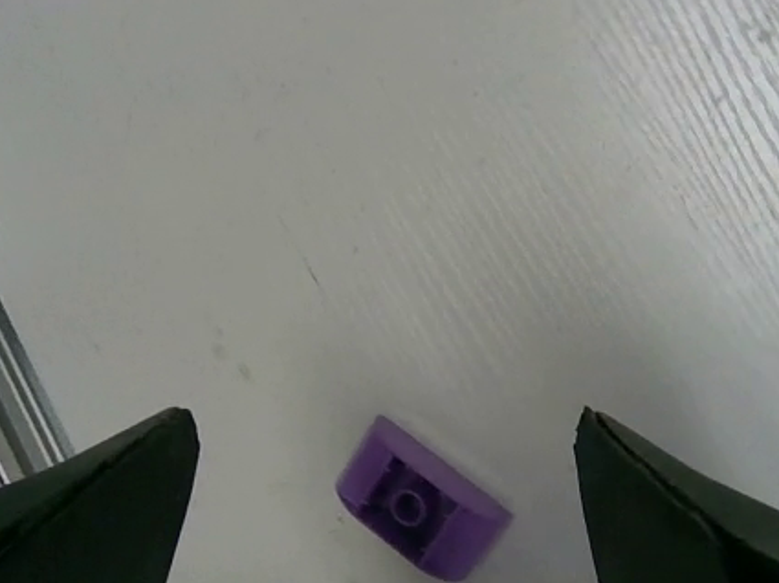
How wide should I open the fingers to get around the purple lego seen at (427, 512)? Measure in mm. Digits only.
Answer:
36
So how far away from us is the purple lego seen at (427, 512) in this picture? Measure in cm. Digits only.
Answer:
25.7
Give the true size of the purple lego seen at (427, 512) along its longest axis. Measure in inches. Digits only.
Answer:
2.3
